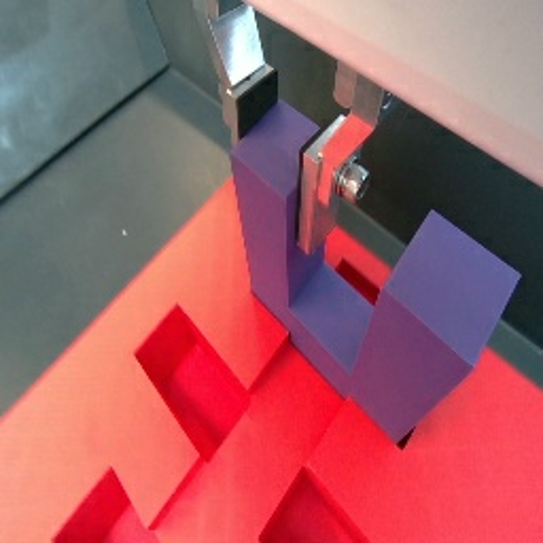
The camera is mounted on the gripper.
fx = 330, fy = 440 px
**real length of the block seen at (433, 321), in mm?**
79 mm

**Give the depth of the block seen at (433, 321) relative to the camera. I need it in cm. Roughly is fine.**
10 cm

